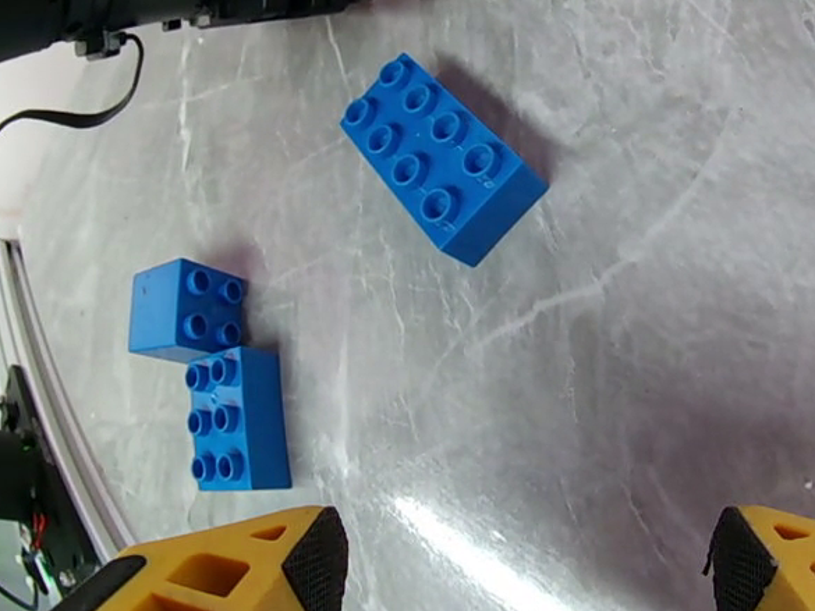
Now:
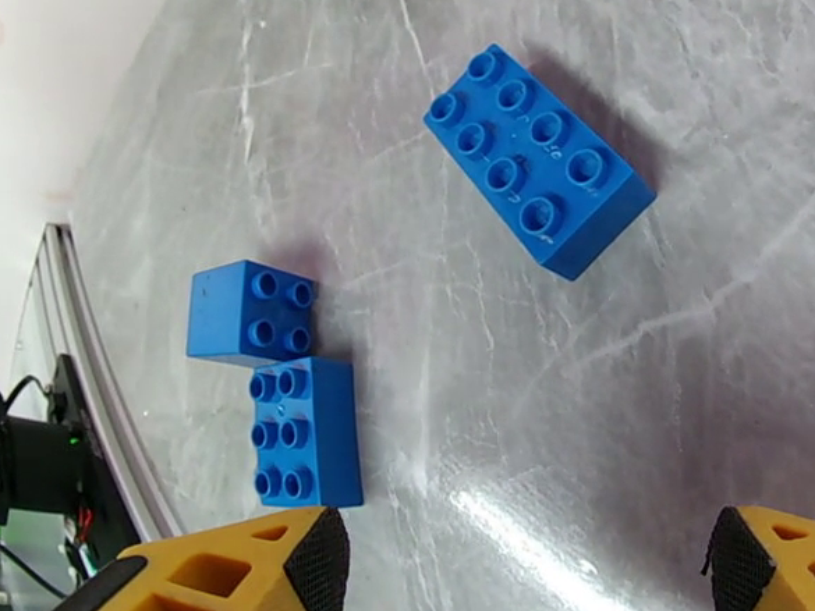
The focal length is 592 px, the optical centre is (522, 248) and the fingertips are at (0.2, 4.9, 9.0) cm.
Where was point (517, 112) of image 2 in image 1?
[421, 113]
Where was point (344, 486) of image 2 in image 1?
[273, 469]
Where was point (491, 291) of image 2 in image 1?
[401, 280]
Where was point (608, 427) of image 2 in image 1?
[509, 401]
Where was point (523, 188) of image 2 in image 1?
[425, 181]
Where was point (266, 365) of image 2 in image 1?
[200, 357]
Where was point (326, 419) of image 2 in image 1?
[255, 405]
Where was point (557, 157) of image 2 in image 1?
[455, 152]
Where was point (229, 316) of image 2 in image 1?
[166, 311]
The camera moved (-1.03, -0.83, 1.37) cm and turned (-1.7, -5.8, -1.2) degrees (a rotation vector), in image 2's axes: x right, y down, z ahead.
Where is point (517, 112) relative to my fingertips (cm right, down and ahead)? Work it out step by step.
Same point in image 1: (421, 113)
Lens distortion: small, but there's too little parallax to triangulate reliably
Estimated depth ≈ 15.1 cm
Right of the camera = (x - centre x) · depth / focal length = (517 - 522) · 15.1 / 592 = -0.1 cm
Down from the camera = (y - centre y) · depth / focal length = (112 - 248) · 15.1 / 592 = -3.5 cm
From the fingertips = (right, down, depth) - fingertips = (-0.1, -3.5, 15.1) - (0.2, 4.9, 9.0) = (-0.3, -8.4, 6.1) cm
Would closing now pinch that exact spot? no
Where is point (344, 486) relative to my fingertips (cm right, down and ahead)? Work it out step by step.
Same point in image 1: (273, 469)
Lens distortion: too large to triangulate
Estimated depth ≈ 16.6 cm
Right of the camera ≈ -5.5 cm
Down from the camera ≈ 7.4 cm
From the fingertips = (right, down, depth) - fingertips = (-5.5, 7.4, 16.6) - (0.2, 4.9, 9.0) = (-5.7, 2.5, 7.6) cm
Would closing now pinch that exact spot? no
